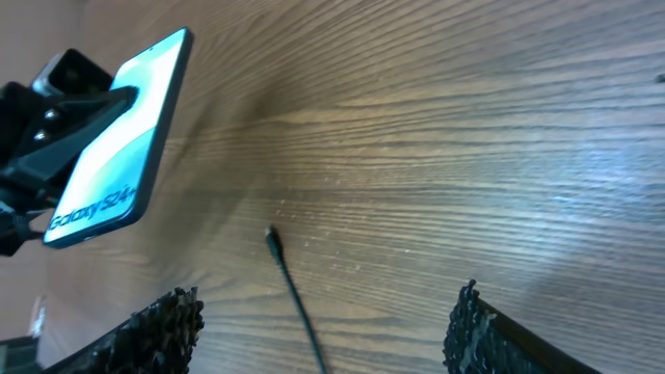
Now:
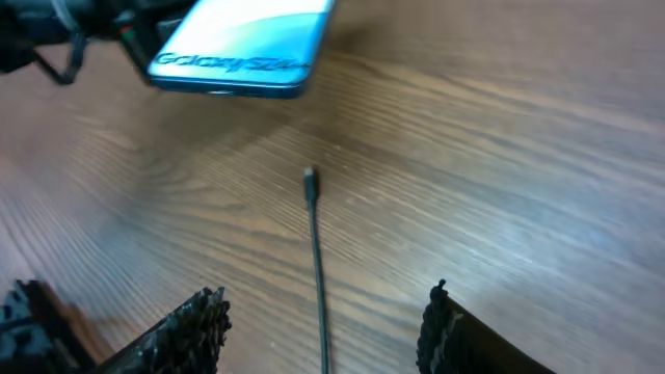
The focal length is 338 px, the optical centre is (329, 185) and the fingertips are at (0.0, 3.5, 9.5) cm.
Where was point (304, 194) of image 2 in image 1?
[270, 251]
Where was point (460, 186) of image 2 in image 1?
[390, 197]
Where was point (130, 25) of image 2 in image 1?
[48, 195]
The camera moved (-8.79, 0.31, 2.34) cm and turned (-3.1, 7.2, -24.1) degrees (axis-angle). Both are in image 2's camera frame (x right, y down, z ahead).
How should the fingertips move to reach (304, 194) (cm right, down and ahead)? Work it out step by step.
Match in image 1: (270, 251)
Lens distortion: small
Without the rotation = (270, 251) rotated by (3.1, -7.2, 24.1) degrees = (208, 195)
Parallax in x = 208 - 304 = -96 px
Pixels from centre = 208 - 329 = -121 px
Depth = (focal length * move right - pixels from centre * move ahead) / parallax = (338 * (-8.79) - (-121) * 2.34) / (-96) = (-2971.02 - (-283.14)) / (-96) = -2687.88 / (-96) = 28.0 cm
Right of the camera = (x - centre x) * depth / focal length = (304 - 329) * 28.0 / 338 = -2.1 cm
Down from the camera = (y - centre y) * depth / focal length = (194 - 185) * 28.0 / 338 = 0.7 cm
Offset = (right, down, depth) - fingertips = (-2.1, 0.7, 28.0) - (0.0, 3.5, 9.5) = (-2.1, -2.8, 18.5) cm
Between the fingers? no
